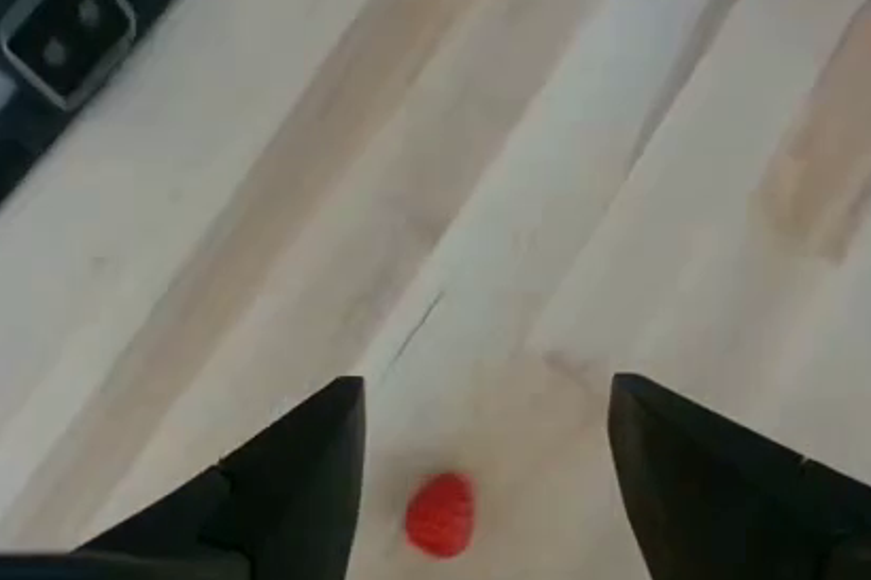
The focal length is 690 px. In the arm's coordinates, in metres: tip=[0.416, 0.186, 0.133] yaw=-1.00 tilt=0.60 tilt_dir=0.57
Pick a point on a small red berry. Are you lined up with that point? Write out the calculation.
Small red berry: pixel (440, 517)
Where the gripper would land if lowered vertically: (465, 443)
Error right in the image ~ -0.008 m
Error up in the image ~ -0.024 m
Image right, in the arm's axes = (cos(yaw), sin(yaw)) = (cos(-1.00), sin(-1.00)) = (0.540, -0.841)
Image up, in the arm's axes = (-sin(yaw), cos(yaw)) = (0.841, 0.540)
Move = error right * image right + error up * image up = -0.008 * (0.540, -0.841) + (-0.024) * (0.841, 0.540) = (-0.025, -0.006) m
Goal = tip + move = (0.416, 0.186) + (-0.025, -0.006) = (0.391, 0.180) m
Length of the move = sqrt((-0.025)**2 + (-0.006)**2) = 0.026 m
Lined up (within 0.02 m)? 0.026 >= 0.02, so no
